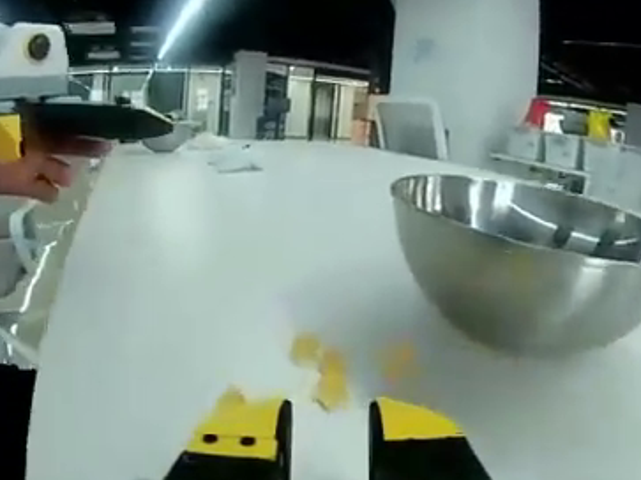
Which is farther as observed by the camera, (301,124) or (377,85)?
(301,124)

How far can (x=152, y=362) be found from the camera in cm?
17.9

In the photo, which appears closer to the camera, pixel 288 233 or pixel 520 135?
pixel 288 233

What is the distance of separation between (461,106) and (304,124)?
3.82 m

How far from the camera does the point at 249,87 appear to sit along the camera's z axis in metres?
5.95

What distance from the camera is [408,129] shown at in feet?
4.99

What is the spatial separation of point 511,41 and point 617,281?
3524 mm

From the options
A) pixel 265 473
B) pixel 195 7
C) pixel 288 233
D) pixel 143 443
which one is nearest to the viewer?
pixel 265 473

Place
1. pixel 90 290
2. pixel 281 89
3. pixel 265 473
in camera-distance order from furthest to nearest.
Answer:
pixel 281 89 > pixel 90 290 > pixel 265 473

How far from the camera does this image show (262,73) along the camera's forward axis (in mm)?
5937

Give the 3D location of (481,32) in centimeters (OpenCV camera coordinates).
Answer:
(129.2, -167.2, 246.9)

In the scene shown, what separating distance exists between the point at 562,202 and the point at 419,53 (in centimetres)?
337.7

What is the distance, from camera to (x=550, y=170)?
2229mm

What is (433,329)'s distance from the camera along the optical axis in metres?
0.23

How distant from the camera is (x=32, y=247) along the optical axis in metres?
1.07

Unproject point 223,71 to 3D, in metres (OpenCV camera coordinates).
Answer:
(-1.733, -2.949, 5.925)

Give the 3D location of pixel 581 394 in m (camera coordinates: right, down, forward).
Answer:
(0.144, 0.089, 0.157)

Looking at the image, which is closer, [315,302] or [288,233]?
[315,302]

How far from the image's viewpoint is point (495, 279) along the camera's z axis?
0.14 m

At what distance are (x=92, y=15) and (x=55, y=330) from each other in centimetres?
640.8

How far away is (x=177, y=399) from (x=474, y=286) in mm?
146

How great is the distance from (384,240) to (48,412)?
0.35 meters

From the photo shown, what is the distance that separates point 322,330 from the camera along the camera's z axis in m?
0.23
